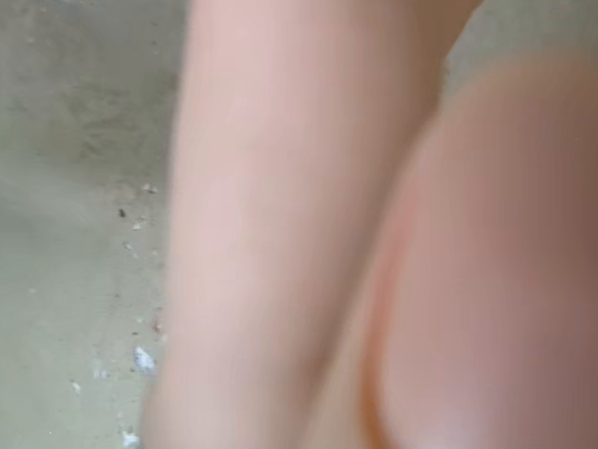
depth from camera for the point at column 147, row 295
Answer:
Approx. 0.288 m
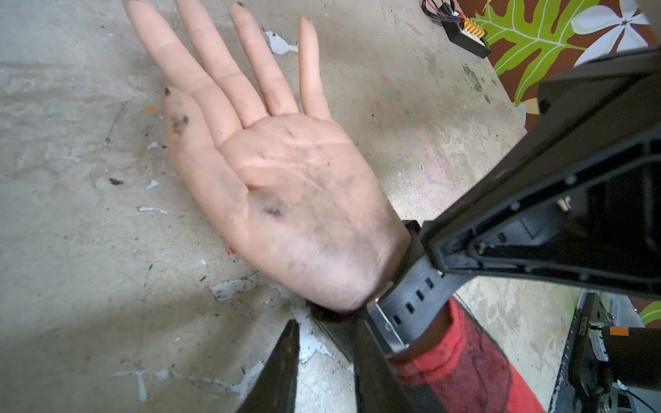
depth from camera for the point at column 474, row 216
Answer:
Approx. 0.084 m
